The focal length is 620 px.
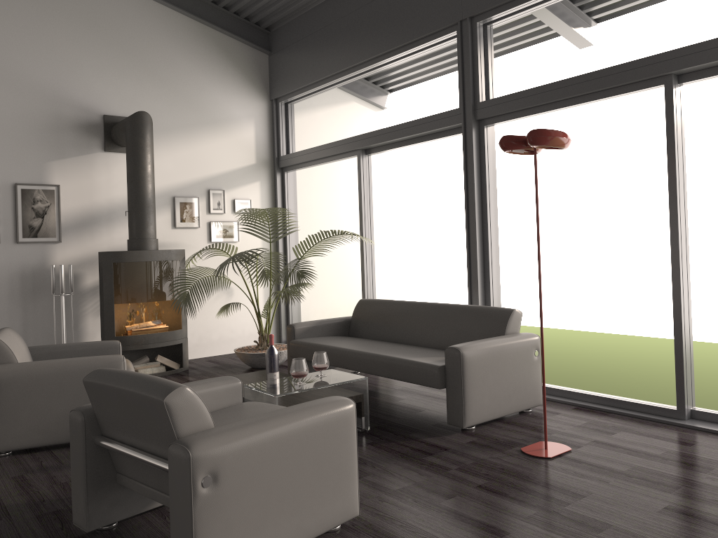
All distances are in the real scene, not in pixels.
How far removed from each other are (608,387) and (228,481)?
376 cm

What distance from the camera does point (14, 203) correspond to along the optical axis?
5.97 m

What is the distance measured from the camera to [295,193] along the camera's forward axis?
25.7ft

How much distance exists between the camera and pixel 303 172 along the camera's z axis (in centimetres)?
802

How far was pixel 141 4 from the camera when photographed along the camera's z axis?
678 centimetres

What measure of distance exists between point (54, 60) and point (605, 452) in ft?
19.8

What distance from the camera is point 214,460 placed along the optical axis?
2.11 metres

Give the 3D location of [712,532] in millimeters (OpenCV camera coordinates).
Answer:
(1400, 1142, 2464)

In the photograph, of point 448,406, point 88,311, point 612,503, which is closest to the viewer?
point 612,503

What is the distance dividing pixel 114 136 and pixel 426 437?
4.57 metres

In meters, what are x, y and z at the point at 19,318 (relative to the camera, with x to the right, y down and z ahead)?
(-3.26, 0.71, 5.98)

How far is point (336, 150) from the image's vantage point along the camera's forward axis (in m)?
6.73

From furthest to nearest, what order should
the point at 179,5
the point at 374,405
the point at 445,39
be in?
the point at 179,5 > the point at 445,39 > the point at 374,405

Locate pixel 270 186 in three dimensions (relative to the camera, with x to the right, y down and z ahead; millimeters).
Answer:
(-1101, -724, 7712)

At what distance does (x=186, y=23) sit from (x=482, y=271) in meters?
4.50

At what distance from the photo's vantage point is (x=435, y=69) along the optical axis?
7.99 m

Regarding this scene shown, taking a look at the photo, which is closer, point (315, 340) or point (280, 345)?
point (315, 340)

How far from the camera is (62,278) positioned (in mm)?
5802

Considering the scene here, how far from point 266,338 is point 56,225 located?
237 centimetres

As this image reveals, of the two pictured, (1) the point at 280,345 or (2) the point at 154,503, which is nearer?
(2) the point at 154,503

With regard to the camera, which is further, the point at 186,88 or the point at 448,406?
the point at 186,88

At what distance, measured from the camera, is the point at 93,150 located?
644 cm

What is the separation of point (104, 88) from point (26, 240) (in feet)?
5.78
